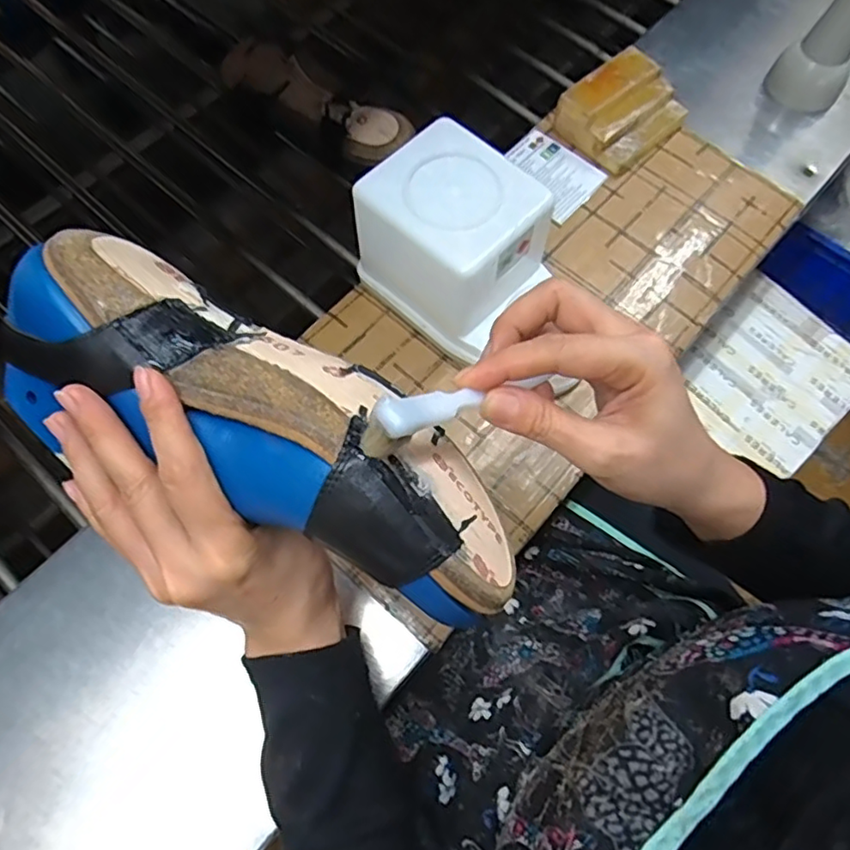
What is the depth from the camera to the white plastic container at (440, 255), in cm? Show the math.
Edges: (376, 166), (523, 294)
Real span across the line of sight ≈ 14.3 cm
Span in the image = √((523 - 376)² + (294 - 166)²) = 195 px
Focal length ≈ 600 px
Distance from the camera = focal length · real span / span in the image = 600 · 14.3 / 195 = 44.0 cm
